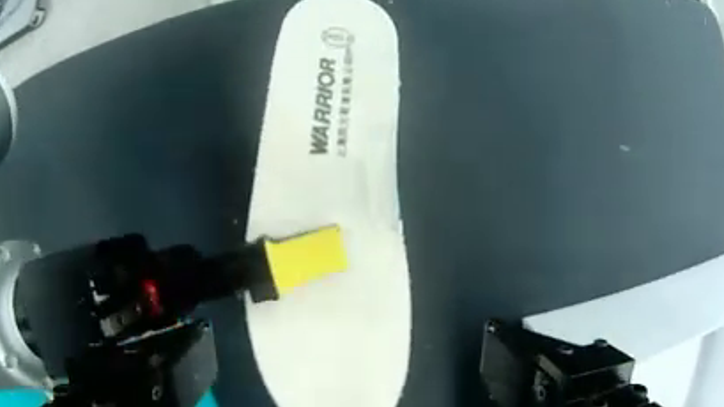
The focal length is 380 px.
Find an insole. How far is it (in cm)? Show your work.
Pixel: (330, 342)
Endpoints: (250, 216), (399, 216)
Size in the image = 399 - 250 = 149 px
Physical size ≈ 7.2 cm
Depth = focal length · physical size / size in the image = 380 · 7.2 / 149 = 18.4 cm
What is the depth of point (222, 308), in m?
0.389
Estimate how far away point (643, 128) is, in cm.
33.0
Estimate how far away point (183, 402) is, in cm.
7.7
